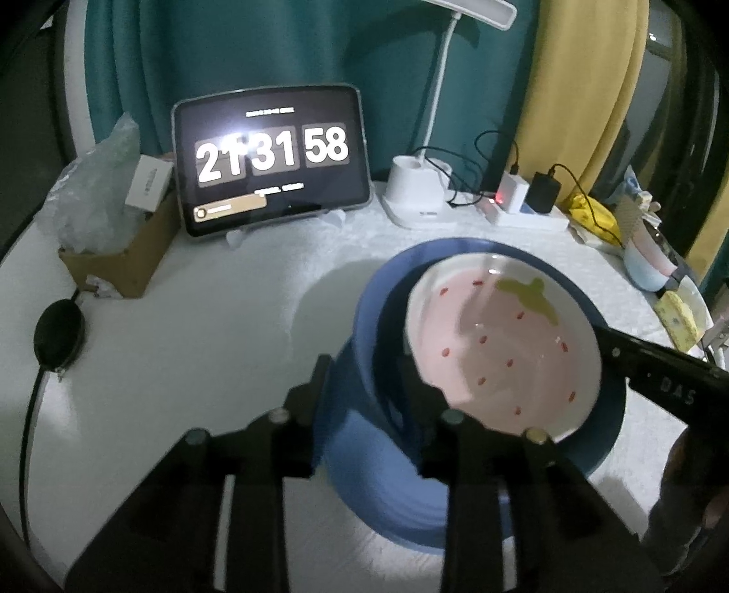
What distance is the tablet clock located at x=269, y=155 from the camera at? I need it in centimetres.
29.5
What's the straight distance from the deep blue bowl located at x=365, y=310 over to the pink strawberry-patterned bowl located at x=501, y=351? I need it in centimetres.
10.6
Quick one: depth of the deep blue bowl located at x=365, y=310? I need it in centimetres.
13.4
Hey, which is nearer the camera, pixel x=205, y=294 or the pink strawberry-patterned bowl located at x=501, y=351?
pink strawberry-patterned bowl located at x=501, y=351
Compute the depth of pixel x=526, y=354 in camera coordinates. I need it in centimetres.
16.1
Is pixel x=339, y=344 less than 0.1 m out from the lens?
no
